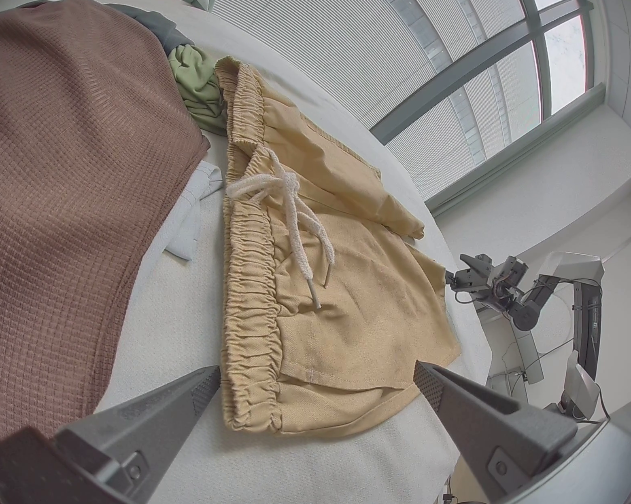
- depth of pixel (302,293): 14cm.
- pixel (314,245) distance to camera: 17cm.
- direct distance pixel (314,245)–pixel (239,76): 17cm.
